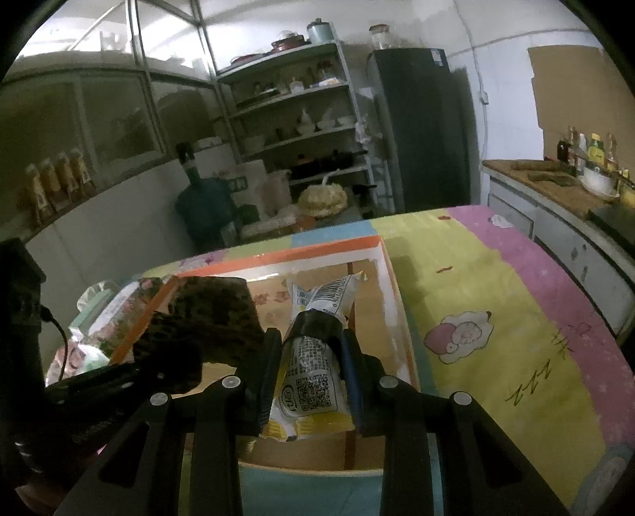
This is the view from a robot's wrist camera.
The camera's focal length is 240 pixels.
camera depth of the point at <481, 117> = 119.7 cm
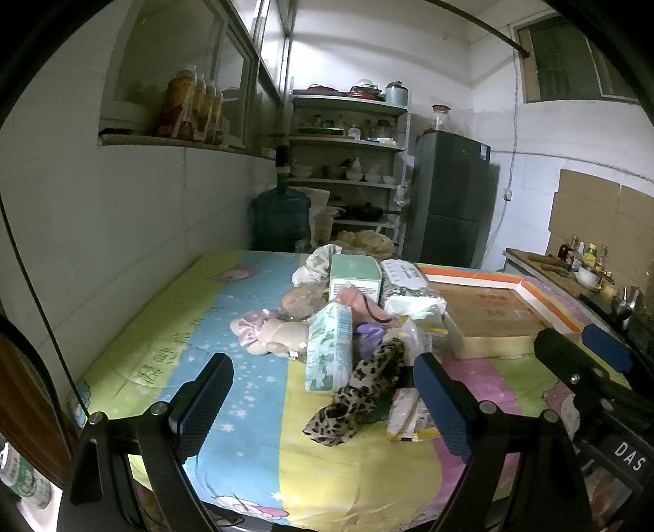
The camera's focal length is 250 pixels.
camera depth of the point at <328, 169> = 197.7 cm
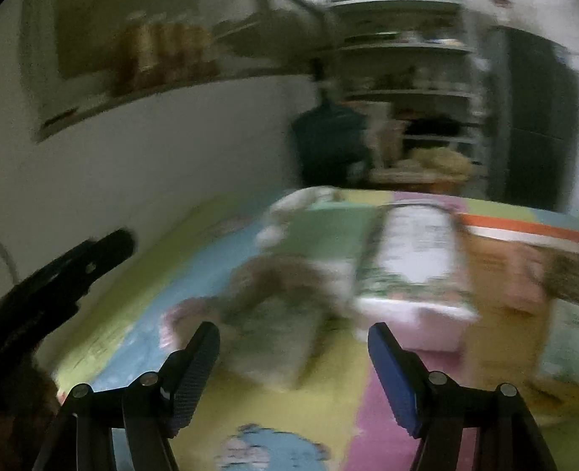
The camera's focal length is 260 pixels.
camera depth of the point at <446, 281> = 14.6 cm
